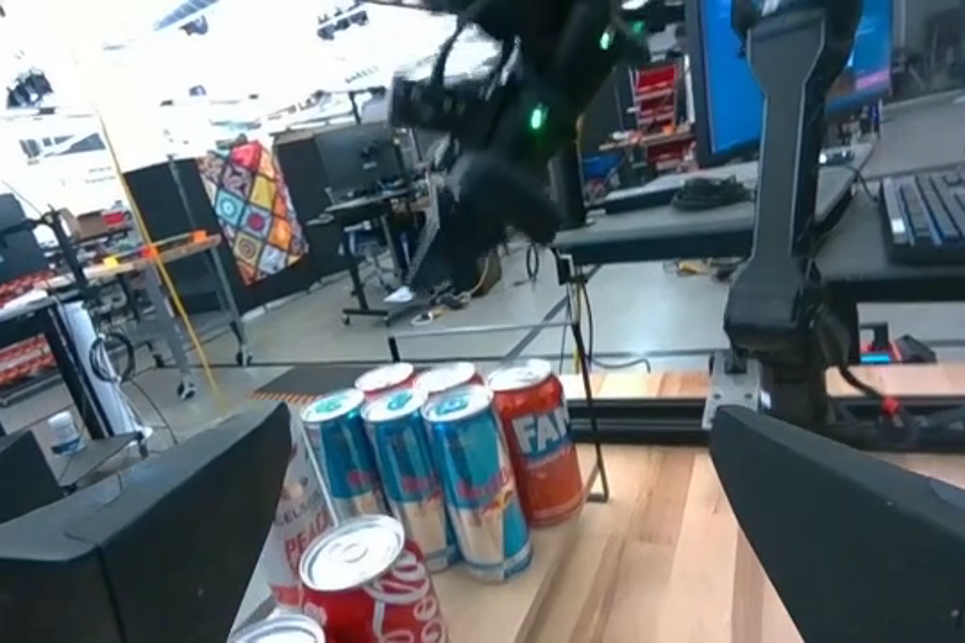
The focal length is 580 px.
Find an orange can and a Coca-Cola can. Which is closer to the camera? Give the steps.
Orange can: at (526, 386), depth ≈ 43.6 cm
Coca-Cola can: at (370, 601), depth ≈ 26.6 cm
Depths: 26.6 < 43.6
Answer: Coca-Cola can
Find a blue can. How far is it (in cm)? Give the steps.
Position in the image: (467, 440)
Edge pixels: (453, 389), (505, 579)
Apparent size = √((505 − 453)² + (579 − 389)²) = 197 px
Actual size ≈ 14.0 cm
Distance = focal length × actual size / apparent size = 580 × 14.0 / 197 = 41.2 cm
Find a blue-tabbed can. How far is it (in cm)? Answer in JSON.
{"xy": [331, 417], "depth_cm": 43.7}
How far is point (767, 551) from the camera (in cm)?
9.1
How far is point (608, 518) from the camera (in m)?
0.523
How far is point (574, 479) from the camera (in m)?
0.463
